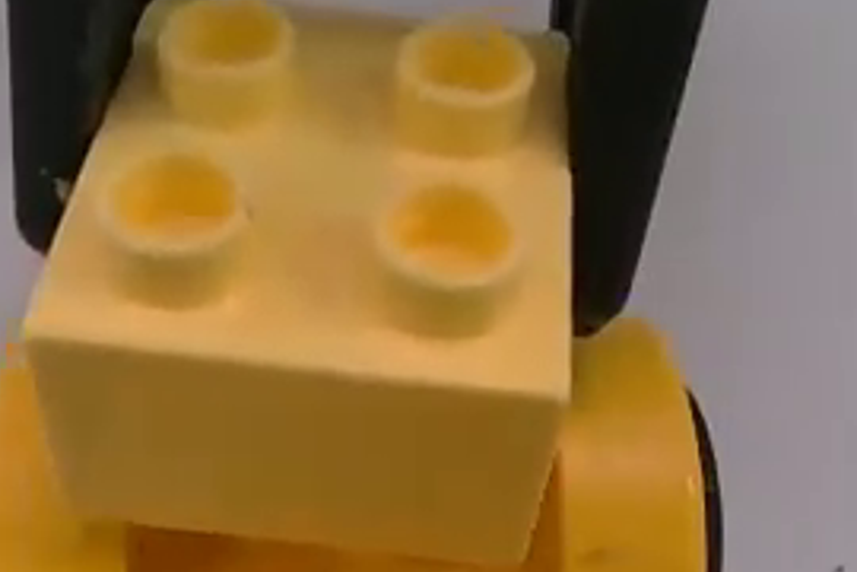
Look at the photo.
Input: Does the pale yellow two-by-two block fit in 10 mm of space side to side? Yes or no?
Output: no
